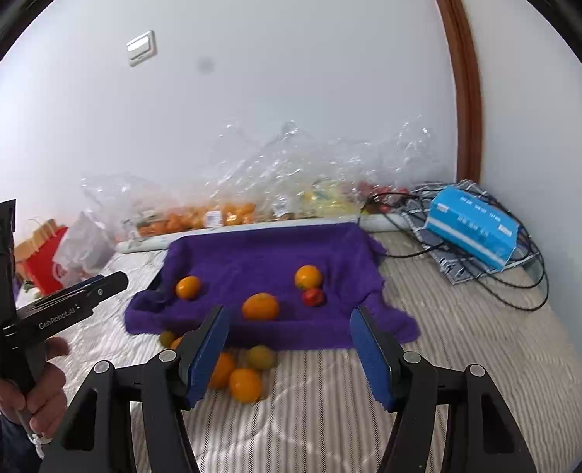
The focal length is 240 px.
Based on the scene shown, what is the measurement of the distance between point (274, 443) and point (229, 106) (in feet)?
1.97

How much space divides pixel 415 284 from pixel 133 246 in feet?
1.94

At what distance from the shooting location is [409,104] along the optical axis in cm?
45.9

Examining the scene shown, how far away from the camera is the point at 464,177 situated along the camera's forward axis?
1.673ft

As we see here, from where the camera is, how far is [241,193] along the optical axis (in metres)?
0.52

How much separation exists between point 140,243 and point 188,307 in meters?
0.28

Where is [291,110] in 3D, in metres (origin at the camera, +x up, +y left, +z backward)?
(0.286, 0.000, -0.485)

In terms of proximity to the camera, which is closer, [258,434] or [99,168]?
[258,434]

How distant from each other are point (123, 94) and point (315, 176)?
22.56 inches

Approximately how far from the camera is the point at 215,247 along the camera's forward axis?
42.7 cm

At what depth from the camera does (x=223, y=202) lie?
1.743 ft

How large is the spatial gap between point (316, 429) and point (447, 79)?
2.413ft

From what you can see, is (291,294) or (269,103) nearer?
(291,294)

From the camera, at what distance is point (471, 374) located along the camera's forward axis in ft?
0.17

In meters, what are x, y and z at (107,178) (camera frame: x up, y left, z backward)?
(0.122, 0.364, -0.360)

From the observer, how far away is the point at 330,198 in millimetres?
433

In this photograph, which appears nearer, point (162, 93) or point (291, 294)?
point (291, 294)

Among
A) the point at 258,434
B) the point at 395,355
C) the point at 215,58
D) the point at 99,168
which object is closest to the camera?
the point at 395,355

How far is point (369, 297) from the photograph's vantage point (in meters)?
0.25

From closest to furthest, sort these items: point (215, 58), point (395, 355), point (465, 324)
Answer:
point (395, 355) → point (465, 324) → point (215, 58)

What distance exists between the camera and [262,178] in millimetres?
505

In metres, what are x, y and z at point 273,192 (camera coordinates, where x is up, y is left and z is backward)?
(0.091, 0.035, -0.488)

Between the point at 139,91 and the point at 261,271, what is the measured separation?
56.8cm
